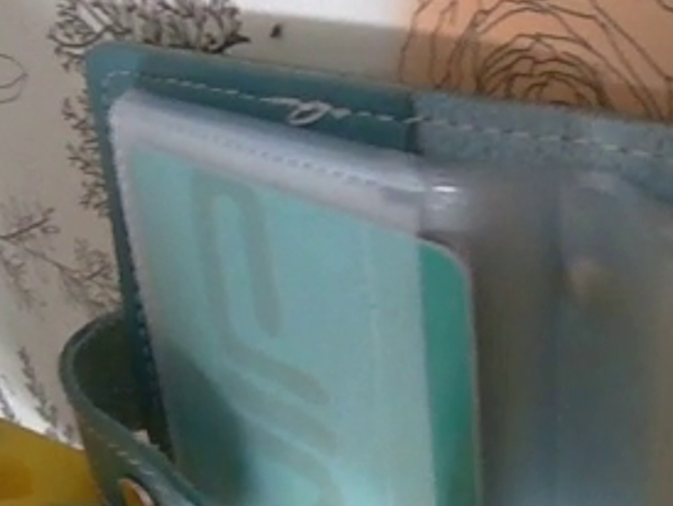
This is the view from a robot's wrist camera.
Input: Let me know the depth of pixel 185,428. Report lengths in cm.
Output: Maybe 13.1 cm.
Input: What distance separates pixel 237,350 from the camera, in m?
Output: Close to 0.112 m.
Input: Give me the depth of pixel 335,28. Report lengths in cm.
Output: Approximately 10.3 cm.
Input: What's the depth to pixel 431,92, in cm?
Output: Maybe 9.4 cm.
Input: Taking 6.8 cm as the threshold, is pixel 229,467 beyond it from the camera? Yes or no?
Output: yes
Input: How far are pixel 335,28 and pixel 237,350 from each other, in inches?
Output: Somewhere around 1.5 in.
